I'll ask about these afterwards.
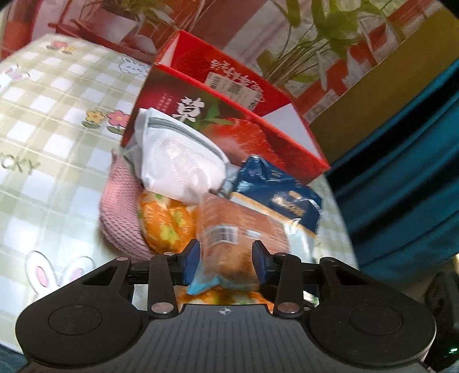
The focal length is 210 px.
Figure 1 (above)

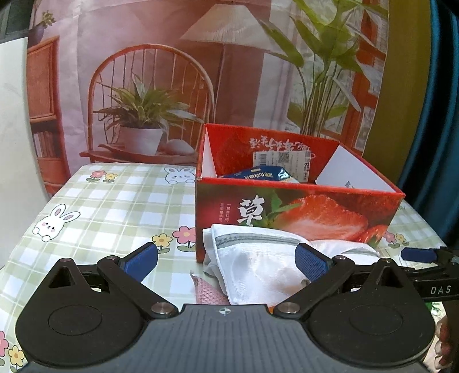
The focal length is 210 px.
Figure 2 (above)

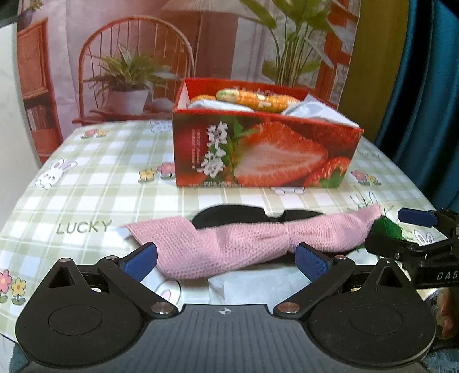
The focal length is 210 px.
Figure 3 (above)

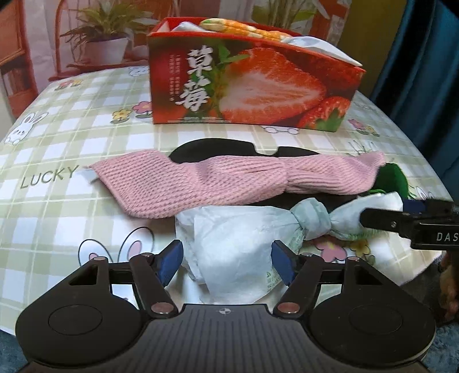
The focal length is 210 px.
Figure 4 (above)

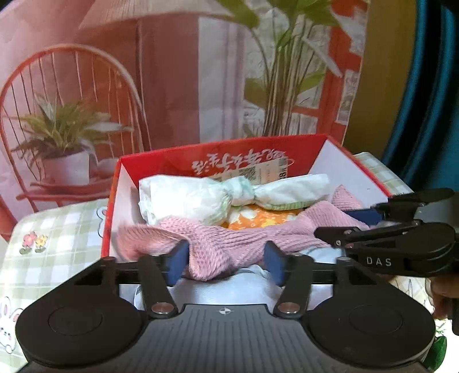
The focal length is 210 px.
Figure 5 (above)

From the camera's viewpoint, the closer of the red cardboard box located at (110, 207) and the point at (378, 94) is the red cardboard box located at (110, 207).
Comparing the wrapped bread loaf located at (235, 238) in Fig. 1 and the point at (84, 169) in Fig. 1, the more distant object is the point at (84, 169) in Fig. 1.
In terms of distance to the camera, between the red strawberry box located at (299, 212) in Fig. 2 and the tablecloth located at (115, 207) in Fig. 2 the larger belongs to the tablecloth.
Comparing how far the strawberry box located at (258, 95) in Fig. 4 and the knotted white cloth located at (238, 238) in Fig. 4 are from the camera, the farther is the strawberry box.
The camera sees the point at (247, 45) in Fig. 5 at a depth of 33.1 centimetres.
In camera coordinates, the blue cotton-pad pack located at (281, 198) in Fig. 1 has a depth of 24.9 centimetres.
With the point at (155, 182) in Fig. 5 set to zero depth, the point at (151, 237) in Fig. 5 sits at -5.8 centimetres.
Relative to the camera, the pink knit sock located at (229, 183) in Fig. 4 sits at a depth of 18.1 centimetres.
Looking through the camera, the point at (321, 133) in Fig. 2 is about 57.9 centimetres away.
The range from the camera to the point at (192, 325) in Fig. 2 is 5.4 centimetres.
